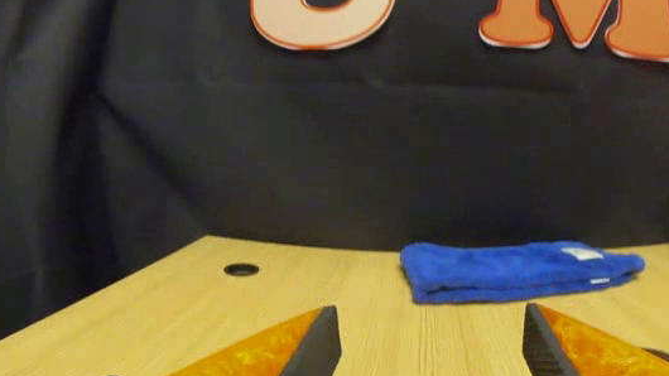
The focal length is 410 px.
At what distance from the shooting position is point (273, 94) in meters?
0.721

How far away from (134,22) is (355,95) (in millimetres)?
516

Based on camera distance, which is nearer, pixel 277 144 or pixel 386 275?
pixel 386 275

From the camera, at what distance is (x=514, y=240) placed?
0.665 meters

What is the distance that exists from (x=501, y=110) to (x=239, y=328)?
1.780 feet

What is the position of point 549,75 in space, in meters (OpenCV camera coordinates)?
(0.349, -0.209, 0.569)

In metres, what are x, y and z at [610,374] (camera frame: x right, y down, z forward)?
(0.072, 0.064, 0.083)

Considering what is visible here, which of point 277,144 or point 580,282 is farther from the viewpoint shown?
point 277,144

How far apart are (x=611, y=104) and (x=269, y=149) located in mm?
621

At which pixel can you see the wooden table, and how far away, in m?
(404,364), 0.385 m

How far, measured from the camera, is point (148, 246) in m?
0.854

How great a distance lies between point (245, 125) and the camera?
750mm

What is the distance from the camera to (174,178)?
81.7cm

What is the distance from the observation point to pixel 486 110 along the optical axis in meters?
0.619

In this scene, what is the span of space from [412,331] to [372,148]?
36.6 centimetres

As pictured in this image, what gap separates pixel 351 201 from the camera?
2.398 feet

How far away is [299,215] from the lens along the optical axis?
768 mm

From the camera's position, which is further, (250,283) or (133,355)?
(250,283)

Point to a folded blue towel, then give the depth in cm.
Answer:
(518, 269), 54.3 cm
